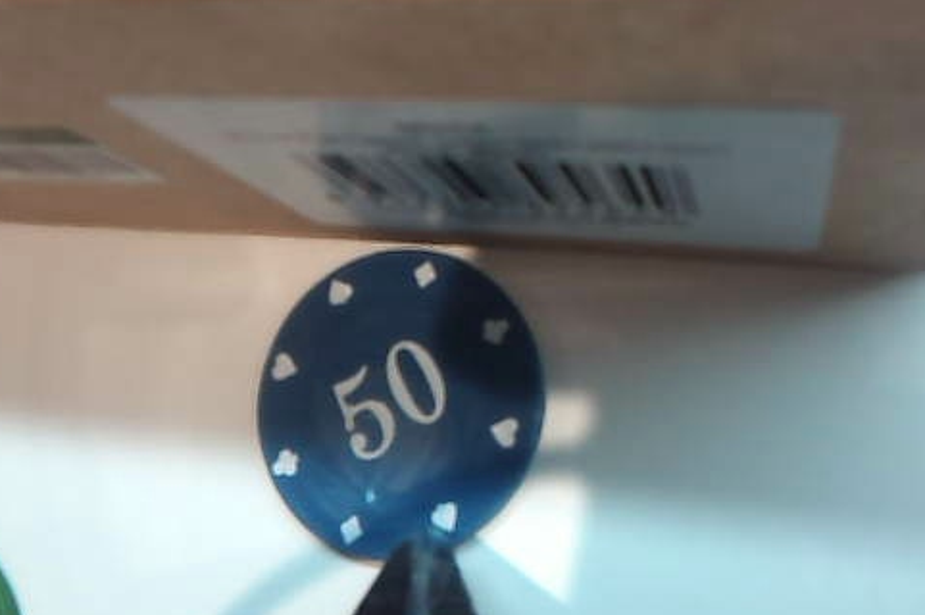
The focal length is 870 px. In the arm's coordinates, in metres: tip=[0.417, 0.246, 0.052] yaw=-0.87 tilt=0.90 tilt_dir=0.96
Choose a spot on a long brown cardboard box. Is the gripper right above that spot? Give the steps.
Long brown cardboard box: at (456, 95)
Spot straight below the gripper: (456, 542)
Error right in the picture ~ 0.018 m
Error up in the picture ~ 0.033 m
Picture right, in the arm's axes = (cos(yaw), sin(yaw)) = (cos(-0.87), sin(-0.87)) = (0.645, -0.764)
Picture up, in the arm's axes = (-sin(yaw), cos(yaw)) = (0.764, 0.645)
Move = error right * picture right + error up * picture up = 0.018 * (0.645, -0.764) + 0.033 * (0.764, 0.645) = (0.037, 0.008) m
Target = tip + move = (0.417, 0.246) + (0.037, 0.008) = (0.454, 0.254) m
Length of the move = sqrt(0.037**2 + 0.008**2) = 0.038 m
Lined up (within 0.02 m)? 0.038 >= 0.02, so no
